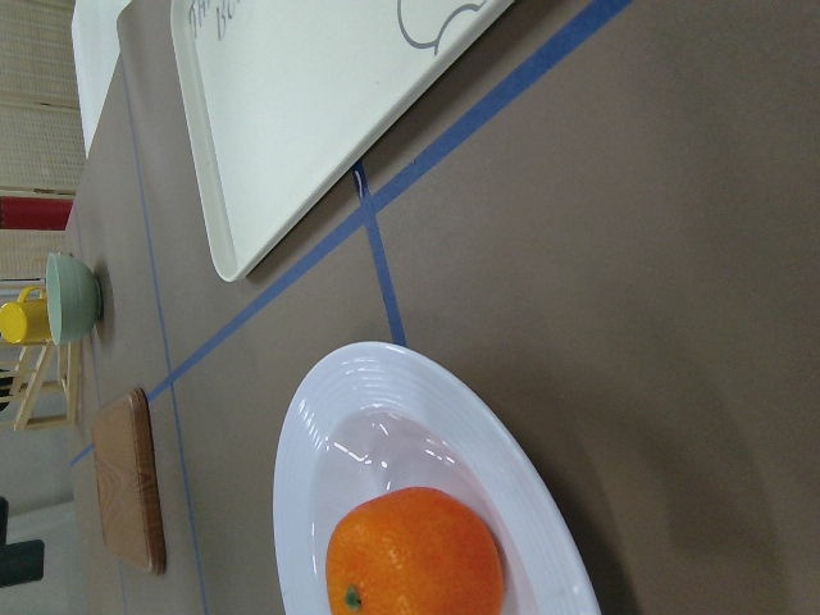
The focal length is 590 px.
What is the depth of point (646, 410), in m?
0.19
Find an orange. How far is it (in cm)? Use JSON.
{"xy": [411, 551], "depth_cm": 21.9}
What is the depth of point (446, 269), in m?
0.27
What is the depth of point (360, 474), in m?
0.30
